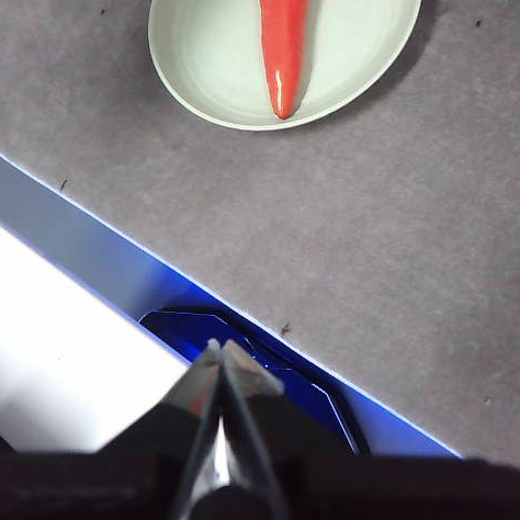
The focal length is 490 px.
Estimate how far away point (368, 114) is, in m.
0.351
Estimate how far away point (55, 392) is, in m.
0.378
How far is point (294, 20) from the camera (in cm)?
35.2
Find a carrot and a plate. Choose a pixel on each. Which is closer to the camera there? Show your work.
Carrot: pixel (278, 37), depth ≈ 34.9 cm
Plate: pixel (203, 41), depth ≈ 40.2 cm
Comparison: 34.9 < 40.2
Answer: carrot
